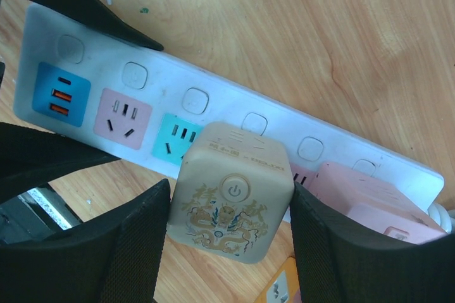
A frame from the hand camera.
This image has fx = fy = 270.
1. If the camera image is displayed rotated a half-turn, which side, left or right, would the pink adapter be on relative to the beige cube plug?
Left.
2. If the image were flipped vertically, which would be further left, the pink adapter or the beige cube plug?
The beige cube plug.
